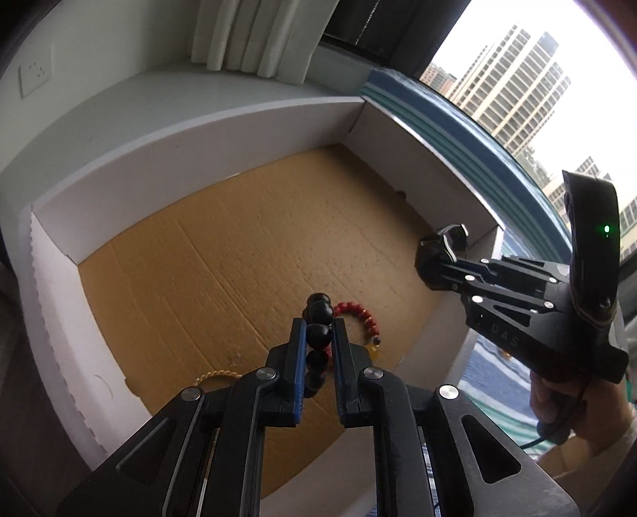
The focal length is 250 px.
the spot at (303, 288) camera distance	23.9 cm
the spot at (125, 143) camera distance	26.0 cm
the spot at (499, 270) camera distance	13.0 cm
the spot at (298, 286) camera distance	23.8 cm
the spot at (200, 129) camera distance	18.4 cm
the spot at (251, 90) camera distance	42.9 cm
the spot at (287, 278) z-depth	23.9 cm
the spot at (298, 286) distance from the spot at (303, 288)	0.6 cm
